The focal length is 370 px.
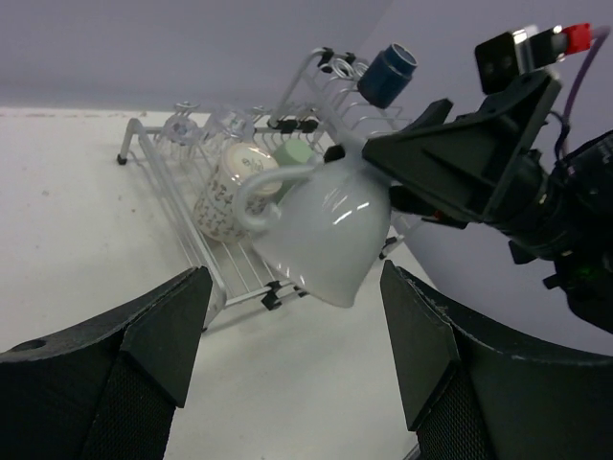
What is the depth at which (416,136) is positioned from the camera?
0.711 ft

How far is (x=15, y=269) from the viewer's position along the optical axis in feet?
1.39

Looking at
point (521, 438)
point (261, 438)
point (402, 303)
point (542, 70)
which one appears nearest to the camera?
point (521, 438)

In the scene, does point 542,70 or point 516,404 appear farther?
point 542,70

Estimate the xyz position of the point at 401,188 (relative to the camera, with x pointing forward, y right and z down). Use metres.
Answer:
(0.296, 0.071, -0.035)

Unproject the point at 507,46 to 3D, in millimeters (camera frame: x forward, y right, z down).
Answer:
(273, 144, -138)

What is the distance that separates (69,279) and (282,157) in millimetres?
324

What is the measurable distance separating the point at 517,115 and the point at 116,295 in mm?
466

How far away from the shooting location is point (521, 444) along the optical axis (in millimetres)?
63

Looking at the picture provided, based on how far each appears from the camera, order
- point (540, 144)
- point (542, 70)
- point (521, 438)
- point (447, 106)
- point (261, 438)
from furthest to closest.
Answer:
1. point (540, 144)
2. point (261, 438)
3. point (447, 106)
4. point (542, 70)
5. point (521, 438)

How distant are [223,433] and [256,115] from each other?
0.51m

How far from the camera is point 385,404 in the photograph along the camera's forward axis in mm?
580

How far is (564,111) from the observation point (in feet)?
1.92

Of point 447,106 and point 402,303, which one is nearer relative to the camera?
point 402,303

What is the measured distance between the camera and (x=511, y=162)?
220mm

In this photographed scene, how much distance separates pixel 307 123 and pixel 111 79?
1.185ft

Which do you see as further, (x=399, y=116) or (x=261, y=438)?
(x=399, y=116)

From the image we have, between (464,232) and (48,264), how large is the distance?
2.445ft

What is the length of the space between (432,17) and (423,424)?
86.5 cm

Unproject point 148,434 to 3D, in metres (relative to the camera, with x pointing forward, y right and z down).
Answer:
(0.106, -0.047, 0.058)

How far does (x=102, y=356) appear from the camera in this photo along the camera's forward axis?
84 millimetres

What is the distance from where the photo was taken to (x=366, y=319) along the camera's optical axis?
0.66 meters

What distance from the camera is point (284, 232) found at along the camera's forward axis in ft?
0.79
